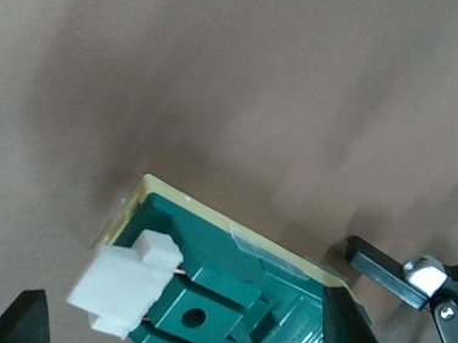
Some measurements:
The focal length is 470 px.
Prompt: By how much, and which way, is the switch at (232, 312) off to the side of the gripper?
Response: right 17 millimeters

